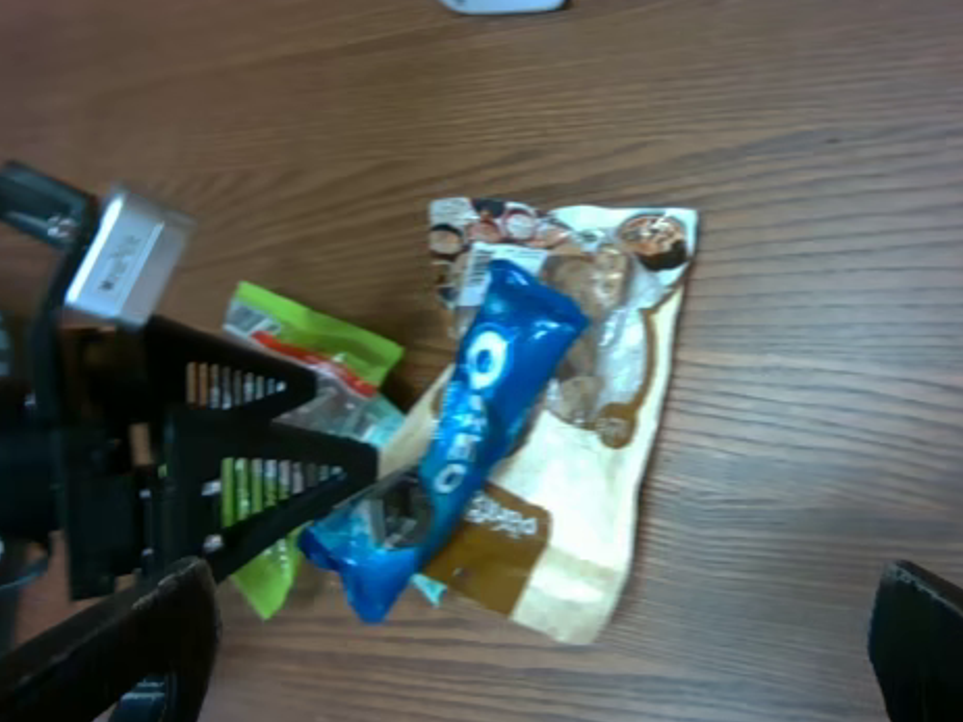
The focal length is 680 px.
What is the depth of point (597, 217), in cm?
38.9
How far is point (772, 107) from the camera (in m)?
0.36
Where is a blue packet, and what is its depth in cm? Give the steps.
Pixel: (377, 539)
Endpoints: (343, 580), (548, 289)
Span in the image = √((548 − 343)² + (580 − 289)²) = 356 px
Physical span ≈ 17.8 cm
Distance = focal length × physical span ÷ span in the image = 680 × 17.8 ÷ 356 = 34.0 cm
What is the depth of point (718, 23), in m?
0.38
